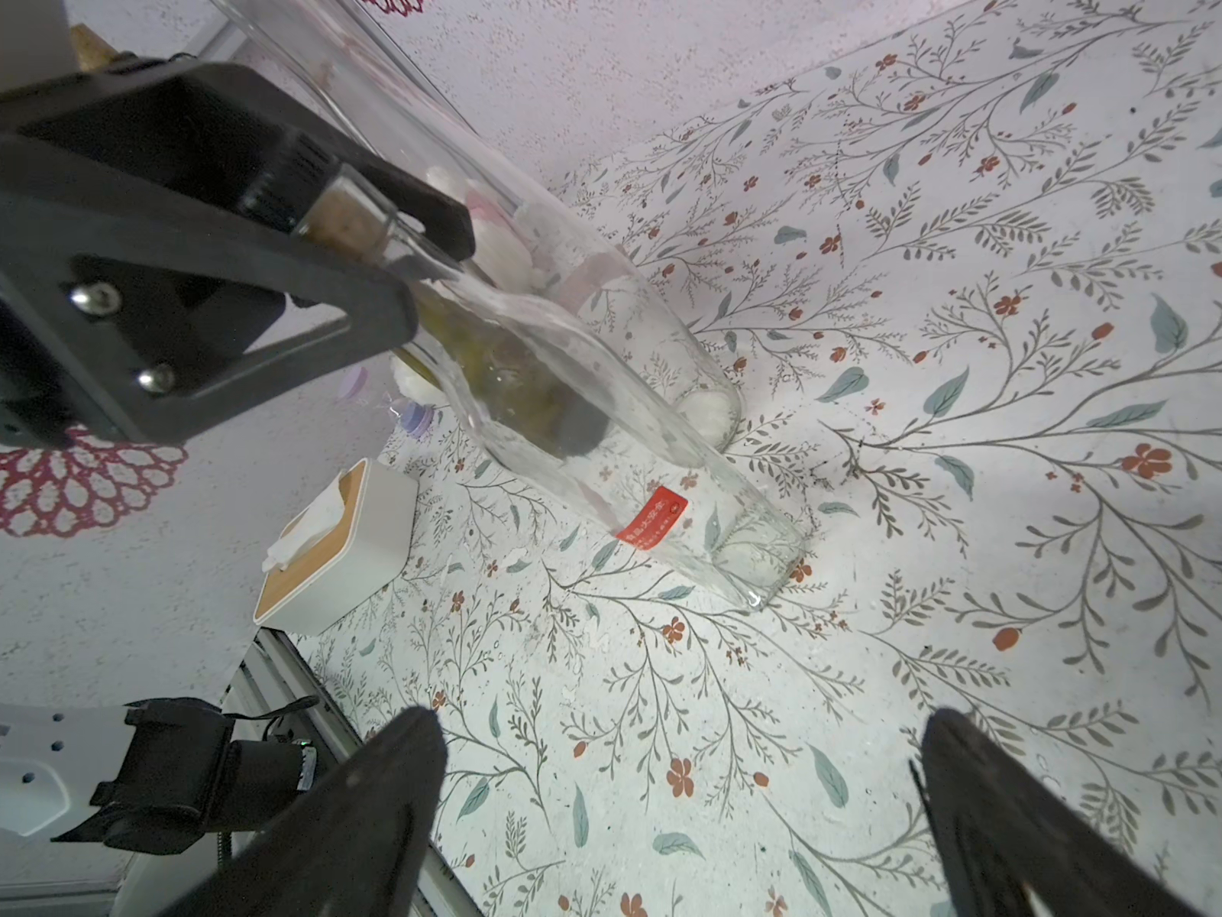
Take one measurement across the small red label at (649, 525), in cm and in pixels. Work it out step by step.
True size: about 2.9 cm
Opposite edges: (633, 545), (676, 494)
Size in the image = sqrt((676 - 633)^2 + (545 - 494)^2) = 67 px
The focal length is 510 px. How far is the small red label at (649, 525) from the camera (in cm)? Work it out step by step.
Depth = focal length * true size / size in the image = 510 * 2.9 / 67 = 22.1 cm
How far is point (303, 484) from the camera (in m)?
0.730
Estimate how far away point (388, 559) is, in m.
0.545
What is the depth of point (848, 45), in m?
0.535
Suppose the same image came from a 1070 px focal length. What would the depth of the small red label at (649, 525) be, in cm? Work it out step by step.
Depth = focal length * true size / size in the image = 1070 * 2.9 / 67 = 46.3 cm
